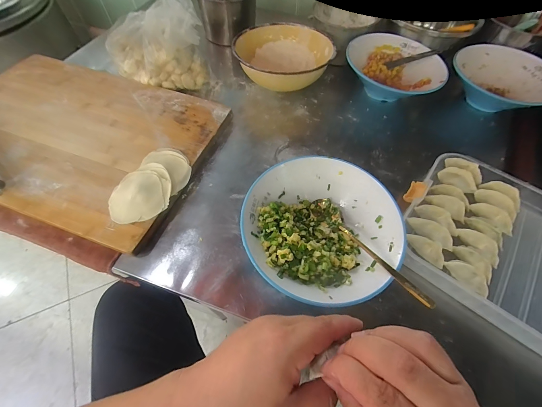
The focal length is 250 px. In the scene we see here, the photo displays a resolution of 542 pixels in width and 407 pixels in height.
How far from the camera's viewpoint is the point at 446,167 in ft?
1.43

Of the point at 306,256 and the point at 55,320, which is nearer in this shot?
the point at 306,256

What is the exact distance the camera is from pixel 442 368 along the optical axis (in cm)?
15.9

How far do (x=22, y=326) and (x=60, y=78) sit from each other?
3.656ft

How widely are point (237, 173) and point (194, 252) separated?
0.15m

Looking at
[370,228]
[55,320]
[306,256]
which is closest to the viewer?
[306,256]

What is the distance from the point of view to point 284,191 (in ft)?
1.18

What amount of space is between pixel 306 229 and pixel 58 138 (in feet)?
1.48

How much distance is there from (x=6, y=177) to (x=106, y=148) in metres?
0.14

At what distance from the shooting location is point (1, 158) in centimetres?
41.1

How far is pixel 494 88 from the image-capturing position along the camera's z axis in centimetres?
55.3

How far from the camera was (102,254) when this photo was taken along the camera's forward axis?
34.7 centimetres

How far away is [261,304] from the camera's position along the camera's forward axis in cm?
32.4

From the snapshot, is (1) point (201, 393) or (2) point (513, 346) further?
(2) point (513, 346)

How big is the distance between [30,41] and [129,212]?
94.2 cm

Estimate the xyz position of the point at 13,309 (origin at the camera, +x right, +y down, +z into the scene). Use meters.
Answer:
(-1.127, 0.465, 1.095)

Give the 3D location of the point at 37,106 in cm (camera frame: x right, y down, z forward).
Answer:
(-44.5, -18.5, 47.6)

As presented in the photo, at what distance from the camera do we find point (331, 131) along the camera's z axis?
1.606 feet

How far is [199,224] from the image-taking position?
14.83 inches

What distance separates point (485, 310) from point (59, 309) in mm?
1458

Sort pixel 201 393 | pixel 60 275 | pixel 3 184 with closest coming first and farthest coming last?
pixel 201 393 → pixel 3 184 → pixel 60 275

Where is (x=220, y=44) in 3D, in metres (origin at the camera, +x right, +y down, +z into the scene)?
(-0.136, -0.429, 0.672)
